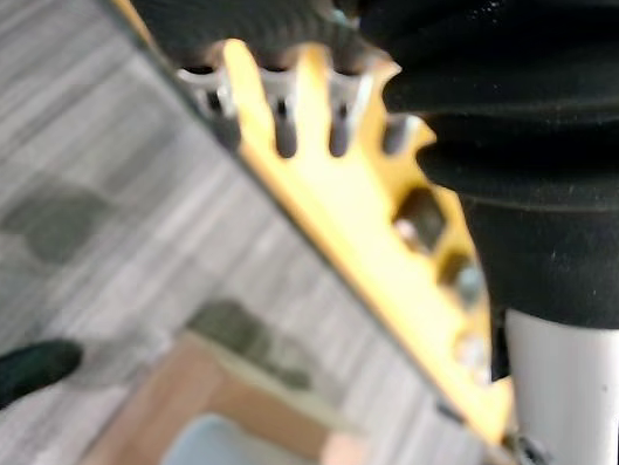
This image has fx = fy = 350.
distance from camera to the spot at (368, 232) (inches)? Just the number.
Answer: 23.6
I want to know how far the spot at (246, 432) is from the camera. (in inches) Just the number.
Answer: 18.0
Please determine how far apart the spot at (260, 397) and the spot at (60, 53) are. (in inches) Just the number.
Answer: 21.5
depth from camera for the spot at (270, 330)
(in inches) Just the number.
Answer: 28.7
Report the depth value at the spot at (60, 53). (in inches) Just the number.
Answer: 18.4
